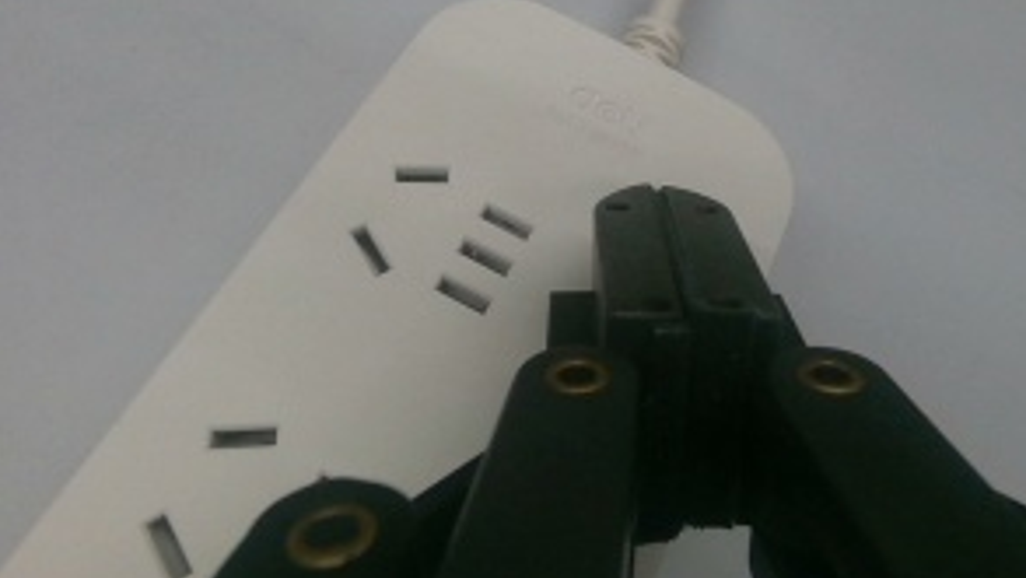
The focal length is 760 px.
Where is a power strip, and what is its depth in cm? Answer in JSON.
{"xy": [337, 373], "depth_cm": 10.1}
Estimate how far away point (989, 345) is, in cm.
15.8
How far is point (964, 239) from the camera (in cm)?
16.9
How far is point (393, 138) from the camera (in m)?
0.119
